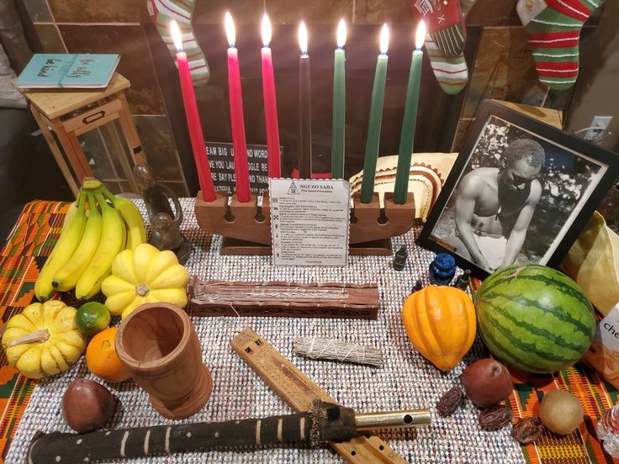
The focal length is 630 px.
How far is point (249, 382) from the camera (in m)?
0.911
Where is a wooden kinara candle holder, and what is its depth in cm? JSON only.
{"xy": [257, 224], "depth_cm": 101.5}
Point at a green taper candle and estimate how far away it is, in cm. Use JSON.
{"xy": [409, 120], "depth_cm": 87.9}
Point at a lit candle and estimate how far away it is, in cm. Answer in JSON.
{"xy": [237, 115], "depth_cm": 88.0}
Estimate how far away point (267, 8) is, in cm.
133.7
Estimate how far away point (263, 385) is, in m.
0.908
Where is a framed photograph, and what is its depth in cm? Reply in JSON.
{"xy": [516, 192], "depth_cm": 95.1}
